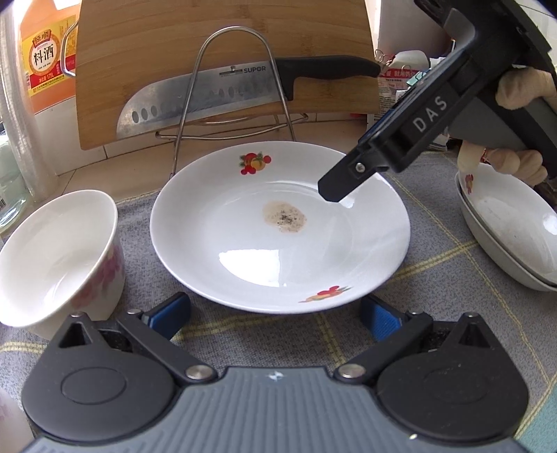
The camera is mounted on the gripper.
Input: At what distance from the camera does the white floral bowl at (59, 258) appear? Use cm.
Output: Approximately 14.3cm
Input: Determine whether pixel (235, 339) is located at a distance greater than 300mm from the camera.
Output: No
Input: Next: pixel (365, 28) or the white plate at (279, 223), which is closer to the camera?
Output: The white plate at (279, 223)
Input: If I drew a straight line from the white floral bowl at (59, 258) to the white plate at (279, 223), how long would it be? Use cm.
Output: Approximately 17.4cm
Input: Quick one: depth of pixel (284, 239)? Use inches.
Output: Approximately 7.2in
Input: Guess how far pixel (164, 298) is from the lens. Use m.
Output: Approximately 0.148m
